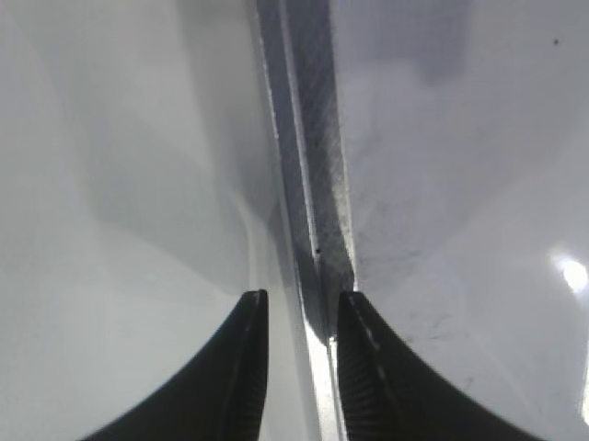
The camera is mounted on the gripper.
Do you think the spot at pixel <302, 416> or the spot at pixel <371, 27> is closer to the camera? spot at pixel <371, 27>
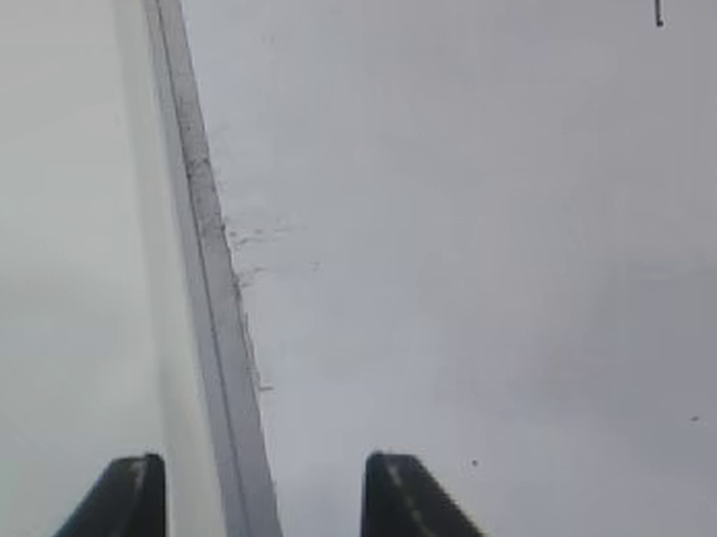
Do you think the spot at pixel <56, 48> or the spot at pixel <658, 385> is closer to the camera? spot at pixel <658, 385>
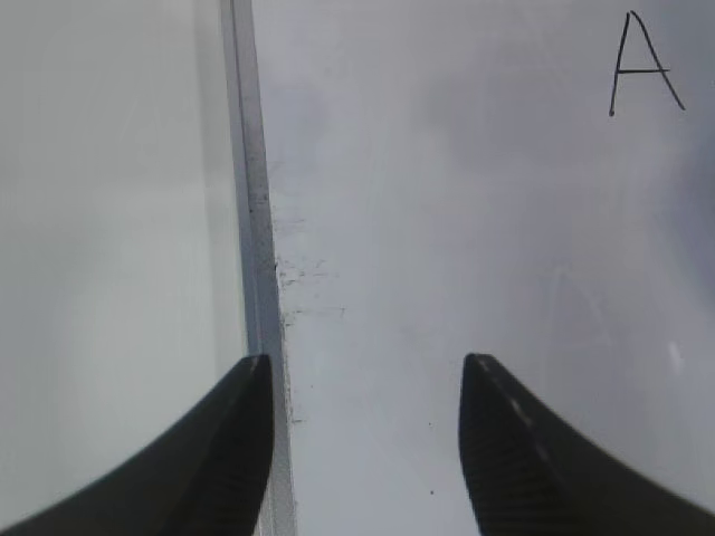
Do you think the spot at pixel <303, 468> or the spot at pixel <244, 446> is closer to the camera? spot at pixel <244, 446>
